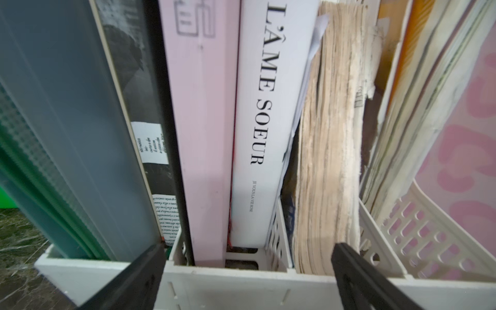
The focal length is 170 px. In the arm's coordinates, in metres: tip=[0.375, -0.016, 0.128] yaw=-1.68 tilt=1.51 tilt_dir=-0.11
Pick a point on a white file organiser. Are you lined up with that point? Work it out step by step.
White file organiser: at (241, 284)
Where the gripper would land if lowered straight down: (244, 283)
Offset right in the image ≈ -0.001 m
Offset up in the image ≈ 0.004 m
Image right, in the arm's axes = (cos(yaw), sin(yaw)) = (cos(-1.68), sin(-1.68)) = (-0.109, -0.994)
Image up, in the arm's axes = (-sin(yaw), cos(yaw)) = (0.994, -0.109)
Move = offset right × image right + offset up × image up = -0.001 × (-0.109, -0.994) + 0.004 × (0.994, -0.109) = (0.004, 0.001) m
Target = tip + move = (0.375, -0.016) + (0.004, 0.001) = (0.379, -0.015) m
Length of the move = √(0.004² + 0.001²) = 0.004 m
Lined up (within 0.02 m)? 0.004 < 0.02, so yes
